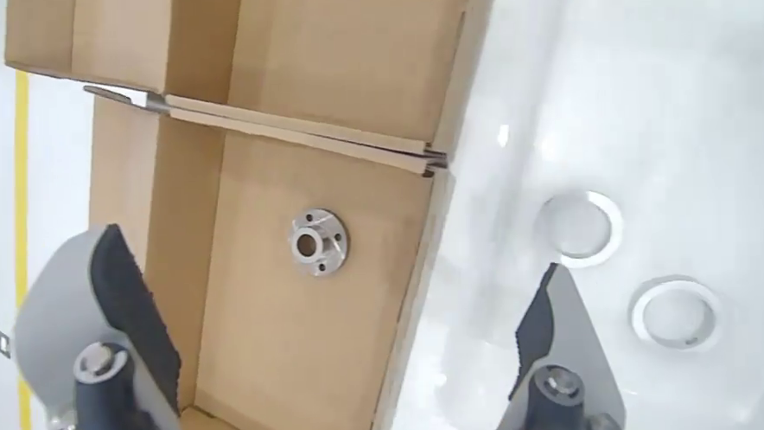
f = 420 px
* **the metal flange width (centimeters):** 4.7
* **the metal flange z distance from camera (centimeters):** 32.9
